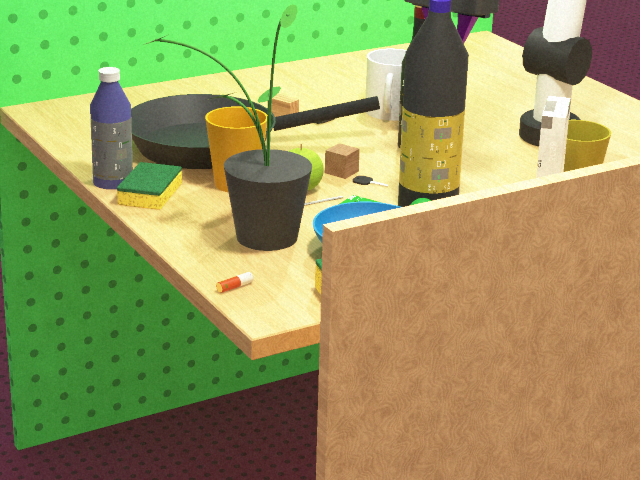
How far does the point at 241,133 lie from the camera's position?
7.097ft

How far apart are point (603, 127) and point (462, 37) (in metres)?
0.274

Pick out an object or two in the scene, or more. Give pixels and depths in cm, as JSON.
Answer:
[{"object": "battery", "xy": [234, 282], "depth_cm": 192.6}, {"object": "block", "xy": [284, 105], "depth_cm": 248.4}]

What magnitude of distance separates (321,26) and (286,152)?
75.8 centimetres

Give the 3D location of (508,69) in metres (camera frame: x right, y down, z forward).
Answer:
(0.347, -0.314, 2.767)

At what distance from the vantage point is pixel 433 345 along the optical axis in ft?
5.563

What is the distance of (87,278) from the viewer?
273.3 cm

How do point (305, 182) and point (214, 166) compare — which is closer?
point (305, 182)

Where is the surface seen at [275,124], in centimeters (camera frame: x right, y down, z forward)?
(-7.0, -18.2, 237.4)

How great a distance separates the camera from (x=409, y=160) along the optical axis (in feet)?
6.974

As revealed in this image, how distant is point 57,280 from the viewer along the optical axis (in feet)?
8.867

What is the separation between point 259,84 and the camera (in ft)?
8.716

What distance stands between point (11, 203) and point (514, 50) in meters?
0.991

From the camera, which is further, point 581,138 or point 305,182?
point 581,138

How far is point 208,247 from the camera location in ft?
6.708

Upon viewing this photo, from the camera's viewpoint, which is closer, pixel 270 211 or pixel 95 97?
pixel 270 211

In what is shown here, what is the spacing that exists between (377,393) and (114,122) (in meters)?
0.700

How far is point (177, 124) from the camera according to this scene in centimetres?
245.5
